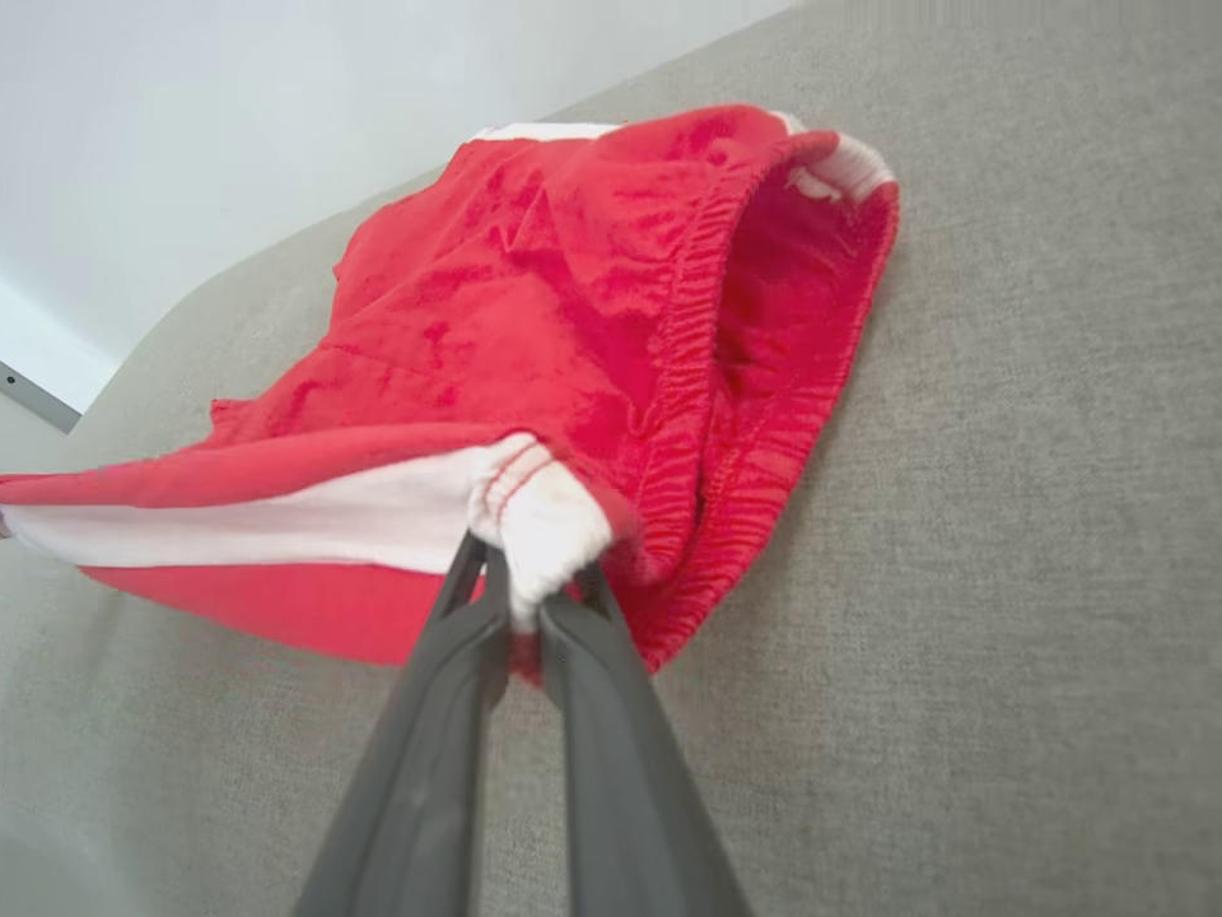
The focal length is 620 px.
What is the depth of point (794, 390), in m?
0.171
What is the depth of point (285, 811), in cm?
20.2
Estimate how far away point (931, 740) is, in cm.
12.3
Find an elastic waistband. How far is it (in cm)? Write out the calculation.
Location: (699, 331)
Opposite edges: (660, 373), (821, 427)
Size in the image = sqrt((821 - 660)^2 + (427 - 373)^2) = 170 px
Real size ≈ 4.4 cm
Depth = focal length * real size / size in the image = 620 * 4.4 / 170 = 16.0 cm
